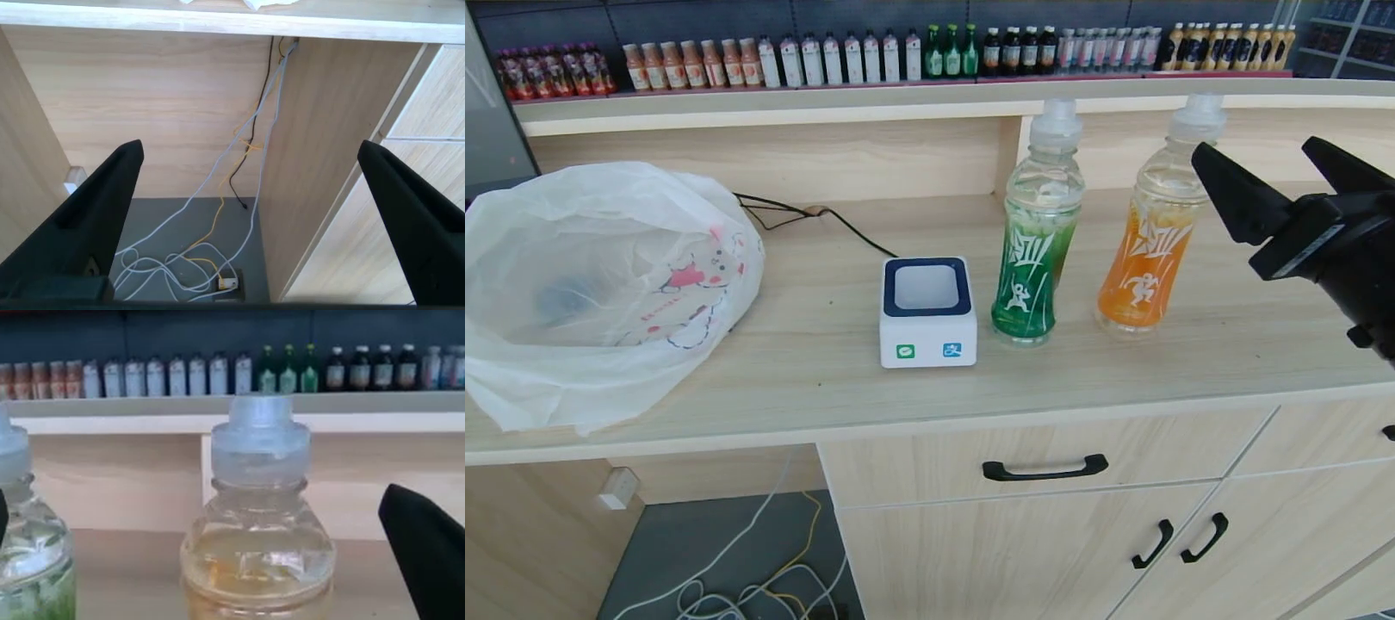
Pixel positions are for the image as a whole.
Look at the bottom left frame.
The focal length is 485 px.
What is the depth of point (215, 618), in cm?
19.0
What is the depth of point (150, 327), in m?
1.979
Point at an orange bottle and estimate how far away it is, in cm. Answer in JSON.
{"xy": [257, 611], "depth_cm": 18.1}
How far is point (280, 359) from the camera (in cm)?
186.6
